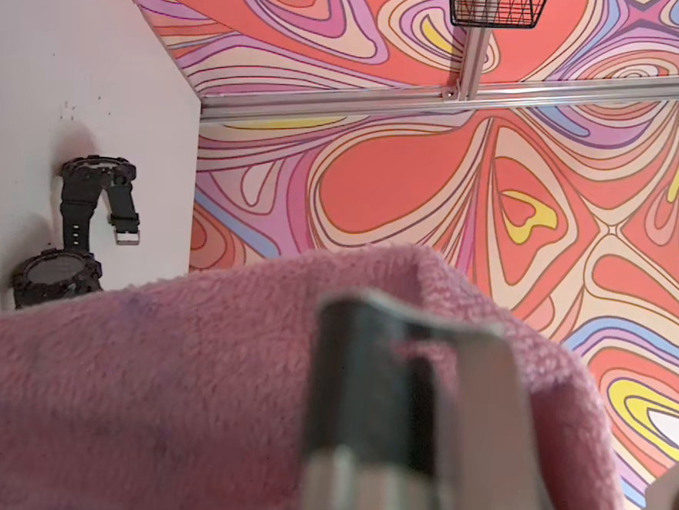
Pixel (42, 211) or pixel (296, 217), which one's closer? -> Pixel (42, 211).
how far is it pixel (409, 214) to pixel (42, 211)
Roughly is fine. -> 51 centimetres.
How distant is pixel (296, 217) from pixel (373, 226)? Roughly is fine. -> 12 centimetres.
If you stretched a string from pixel (564, 263) straight to pixel (668, 188), how long would it be? Roughly is fine. -> 25 centimetres.
Please tell me the depth of pixel (409, 214) as seen from the camera. Roughly is fine. -> 87 centimetres.
distance from camera to pixel (668, 188)? Roughly is fine. -> 82 centimetres.
Give me the range from the camera to pixel (373, 226). Roughly is fine. -> 87 centimetres.
